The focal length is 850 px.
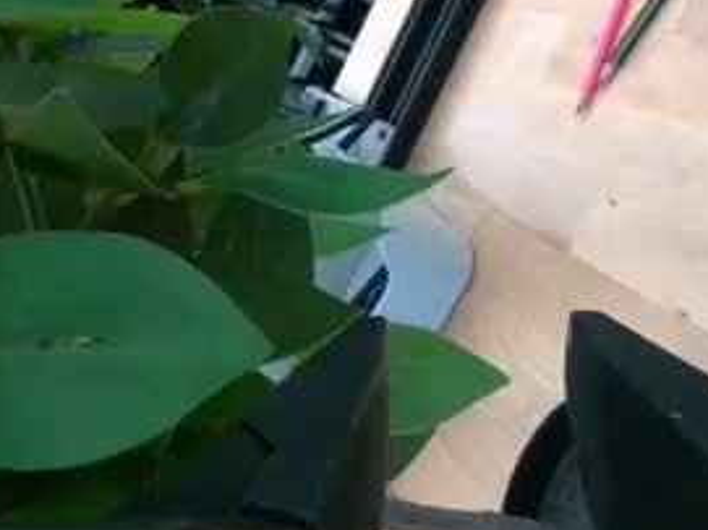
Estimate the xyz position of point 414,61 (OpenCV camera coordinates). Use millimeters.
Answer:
(49, -164, 670)

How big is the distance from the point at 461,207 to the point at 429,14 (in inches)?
7.31

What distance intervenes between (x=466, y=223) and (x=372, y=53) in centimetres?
25.1

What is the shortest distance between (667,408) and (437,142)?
0.573 metres

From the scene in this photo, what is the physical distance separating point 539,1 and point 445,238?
18.2cm

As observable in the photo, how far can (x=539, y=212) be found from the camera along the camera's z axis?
516mm

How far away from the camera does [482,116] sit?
23.53 inches

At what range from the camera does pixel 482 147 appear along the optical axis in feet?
1.924

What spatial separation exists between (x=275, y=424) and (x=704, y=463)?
0.036 m

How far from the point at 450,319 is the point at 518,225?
77mm

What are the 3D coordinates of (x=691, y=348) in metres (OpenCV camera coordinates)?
(0.160, 0.039, 0.397)

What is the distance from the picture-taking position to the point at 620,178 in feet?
1.534

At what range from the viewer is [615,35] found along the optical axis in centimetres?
50.5

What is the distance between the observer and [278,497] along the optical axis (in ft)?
0.205

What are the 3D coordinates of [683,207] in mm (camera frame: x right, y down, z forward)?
(169, -30, 425)

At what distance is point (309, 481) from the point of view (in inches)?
2.55

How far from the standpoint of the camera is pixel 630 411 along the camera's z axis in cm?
8.2

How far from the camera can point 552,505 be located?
33.1 cm
